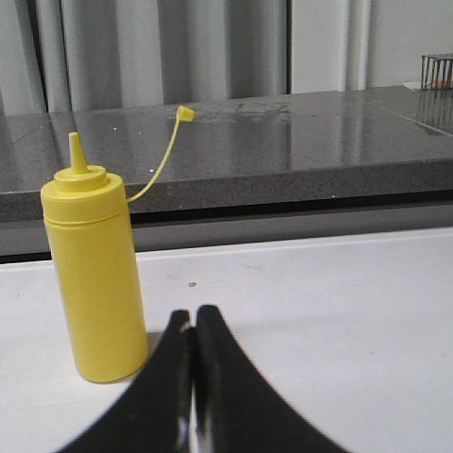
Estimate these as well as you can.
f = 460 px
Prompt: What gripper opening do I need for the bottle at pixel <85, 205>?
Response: 2.3 in

